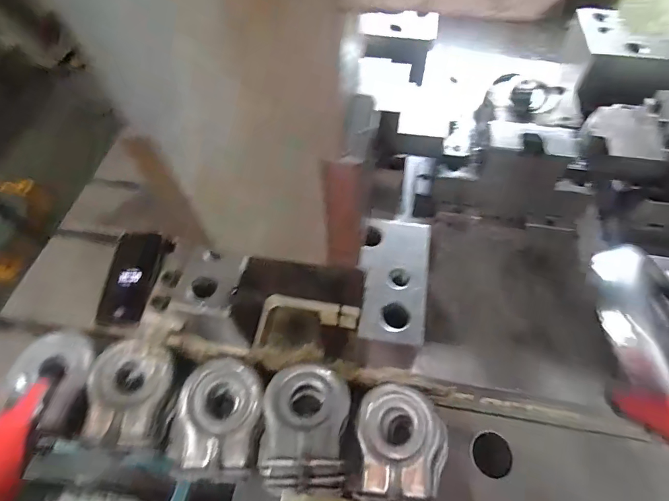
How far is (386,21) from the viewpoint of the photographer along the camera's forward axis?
0.604m

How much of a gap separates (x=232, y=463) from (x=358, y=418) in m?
0.149

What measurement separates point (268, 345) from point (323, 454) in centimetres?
17.1

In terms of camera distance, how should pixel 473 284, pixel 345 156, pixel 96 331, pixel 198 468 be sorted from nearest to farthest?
1. pixel 345 156
2. pixel 198 468
3. pixel 473 284
4. pixel 96 331

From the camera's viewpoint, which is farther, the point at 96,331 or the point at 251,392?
the point at 96,331

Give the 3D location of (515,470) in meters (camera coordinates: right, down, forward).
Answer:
(0.230, 0.276, 0.517)

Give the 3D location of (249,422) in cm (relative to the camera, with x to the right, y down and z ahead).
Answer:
(-9.8, 20.1, 48.5)

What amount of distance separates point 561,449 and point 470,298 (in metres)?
0.237

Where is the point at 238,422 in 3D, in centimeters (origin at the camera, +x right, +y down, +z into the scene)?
(-11.1, 20.0, 48.3)

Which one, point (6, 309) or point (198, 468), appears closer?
point (198, 468)

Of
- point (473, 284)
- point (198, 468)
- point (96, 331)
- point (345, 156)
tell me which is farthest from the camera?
point (96, 331)

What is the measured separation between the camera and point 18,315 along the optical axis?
0.640 metres

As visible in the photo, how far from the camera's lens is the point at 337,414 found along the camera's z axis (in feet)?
1.531

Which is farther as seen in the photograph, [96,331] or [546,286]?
[96,331]

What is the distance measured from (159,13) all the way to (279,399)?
0.434 metres

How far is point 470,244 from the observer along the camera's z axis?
0.532m

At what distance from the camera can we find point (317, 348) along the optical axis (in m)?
0.551

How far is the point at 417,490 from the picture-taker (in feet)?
1.436

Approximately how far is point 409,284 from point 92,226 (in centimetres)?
55.3

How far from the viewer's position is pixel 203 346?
19.52 inches

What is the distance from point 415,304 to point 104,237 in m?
0.556

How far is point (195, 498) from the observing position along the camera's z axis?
1.269 metres

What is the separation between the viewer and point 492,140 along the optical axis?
1.476 ft
